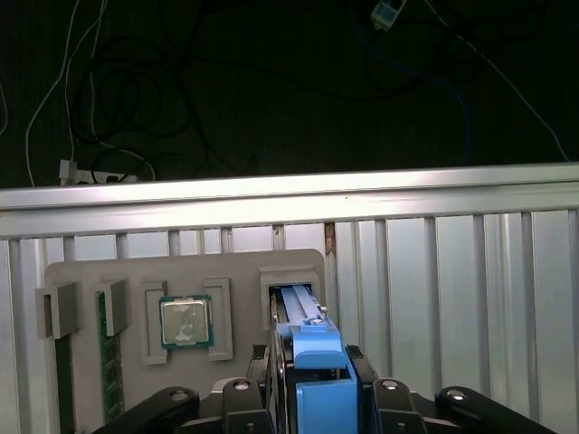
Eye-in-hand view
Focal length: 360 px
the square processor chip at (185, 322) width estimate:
3.7 cm
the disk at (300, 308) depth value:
18.2 cm
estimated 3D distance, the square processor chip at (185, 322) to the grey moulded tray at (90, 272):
8.1 cm
